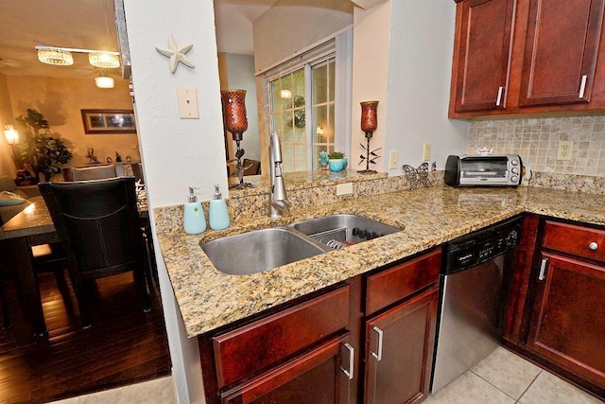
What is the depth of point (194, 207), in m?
1.09
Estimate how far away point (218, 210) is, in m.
1.13
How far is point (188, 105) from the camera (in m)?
1.07
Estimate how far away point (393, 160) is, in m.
1.77
